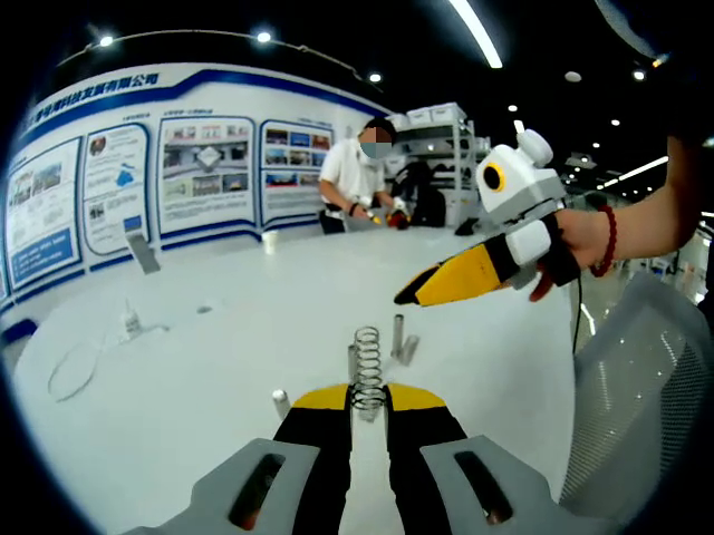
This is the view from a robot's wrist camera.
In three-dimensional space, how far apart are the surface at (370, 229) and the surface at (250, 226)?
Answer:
~1.24 m
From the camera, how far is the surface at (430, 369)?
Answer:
~0.26 m
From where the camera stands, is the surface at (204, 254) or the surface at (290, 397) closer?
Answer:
The surface at (290, 397)
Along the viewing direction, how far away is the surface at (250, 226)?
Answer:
~2.11 m
